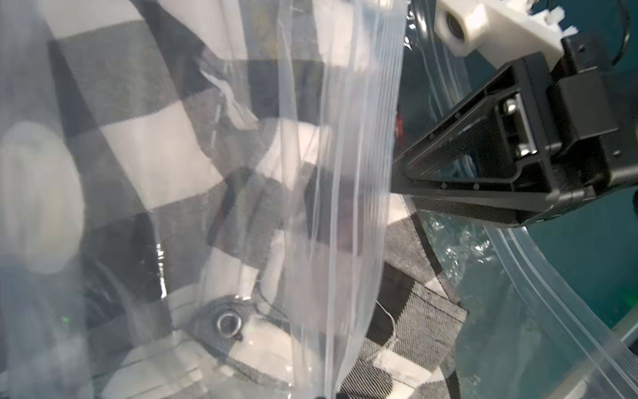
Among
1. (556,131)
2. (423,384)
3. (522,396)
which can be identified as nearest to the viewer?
(556,131)

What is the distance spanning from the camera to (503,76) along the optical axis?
0.531 feet

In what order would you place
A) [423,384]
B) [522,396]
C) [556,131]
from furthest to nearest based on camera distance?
[522,396]
[423,384]
[556,131]

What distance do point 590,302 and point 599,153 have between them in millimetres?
191

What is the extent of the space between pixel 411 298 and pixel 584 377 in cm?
19.1

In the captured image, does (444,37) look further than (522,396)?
No

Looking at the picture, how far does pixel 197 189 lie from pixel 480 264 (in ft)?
0.66

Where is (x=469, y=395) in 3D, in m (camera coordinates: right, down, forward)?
(0.107, 0.130, 0.238)

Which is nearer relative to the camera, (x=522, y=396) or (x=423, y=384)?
(x=423, y=384)

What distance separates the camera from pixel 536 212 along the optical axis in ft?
0.51

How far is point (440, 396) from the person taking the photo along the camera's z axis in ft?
0.64

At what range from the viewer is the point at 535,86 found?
153mm

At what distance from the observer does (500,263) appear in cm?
25.1

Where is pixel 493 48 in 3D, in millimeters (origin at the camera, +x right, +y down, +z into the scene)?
(103, -84, 193)

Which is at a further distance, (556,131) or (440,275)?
(440,275)

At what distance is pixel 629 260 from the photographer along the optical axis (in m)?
0.28

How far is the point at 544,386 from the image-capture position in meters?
0.25

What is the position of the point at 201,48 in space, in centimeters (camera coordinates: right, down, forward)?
(-5.9, -7.1, 16.9)

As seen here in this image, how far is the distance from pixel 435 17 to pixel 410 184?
0.10 m

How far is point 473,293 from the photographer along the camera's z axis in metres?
0.24

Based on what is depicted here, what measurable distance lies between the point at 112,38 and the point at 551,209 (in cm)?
21.7

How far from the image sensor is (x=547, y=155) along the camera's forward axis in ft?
0.48

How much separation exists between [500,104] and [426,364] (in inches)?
5.42
